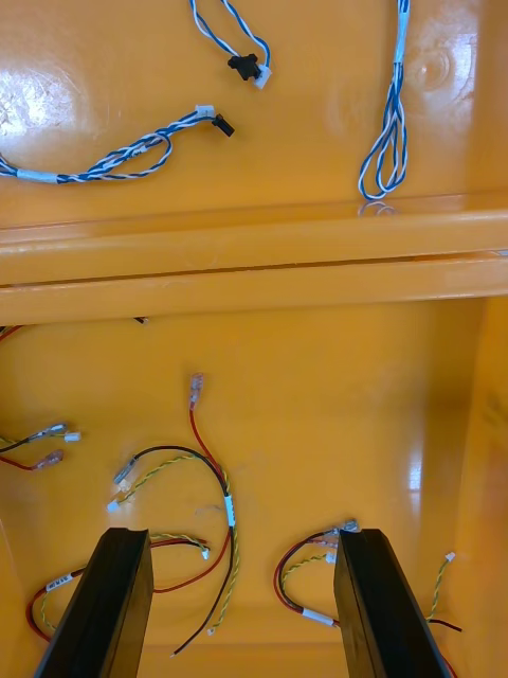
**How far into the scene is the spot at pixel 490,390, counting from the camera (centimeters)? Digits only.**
23.3

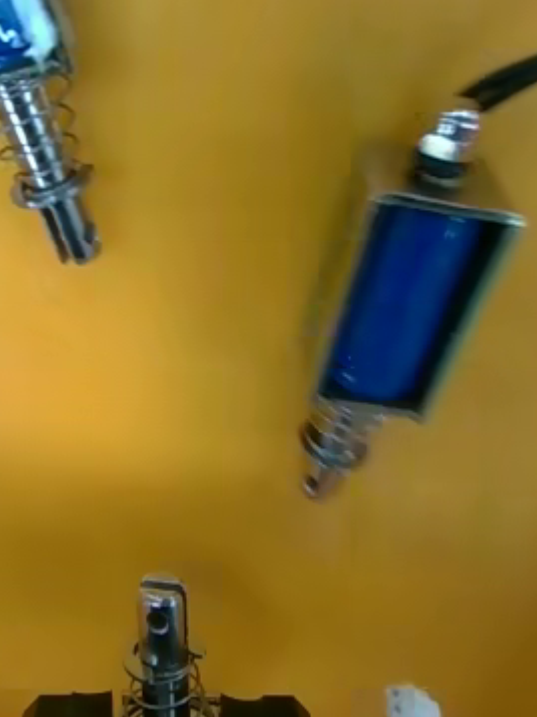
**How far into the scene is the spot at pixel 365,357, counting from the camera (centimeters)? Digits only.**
9.5

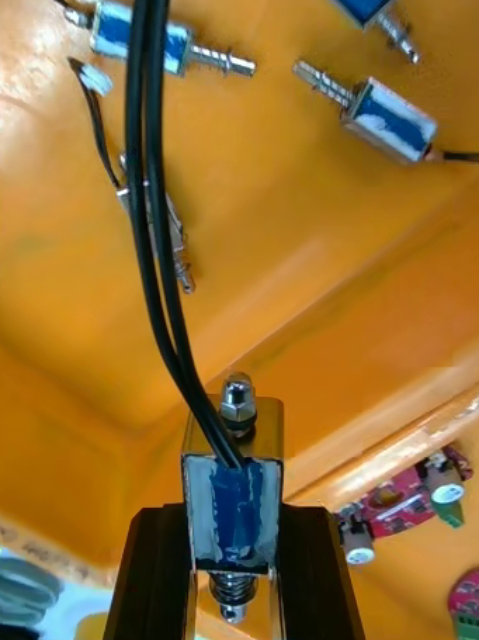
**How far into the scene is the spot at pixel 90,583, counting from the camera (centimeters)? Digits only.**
23.6

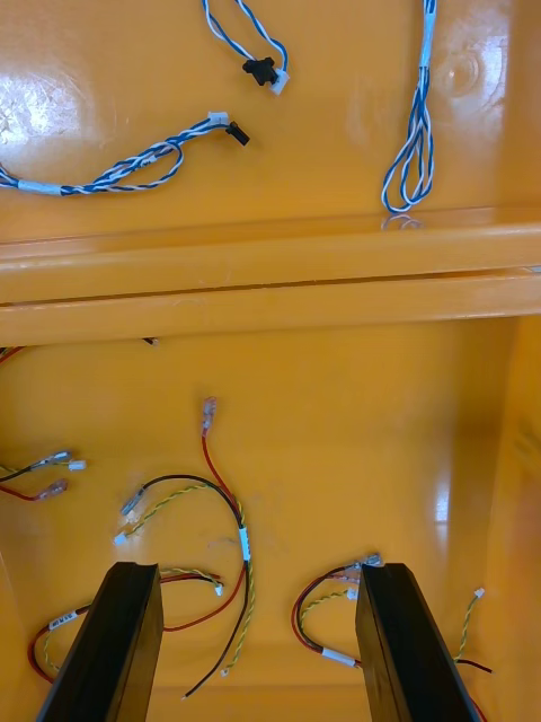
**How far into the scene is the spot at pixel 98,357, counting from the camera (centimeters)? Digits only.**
23.4

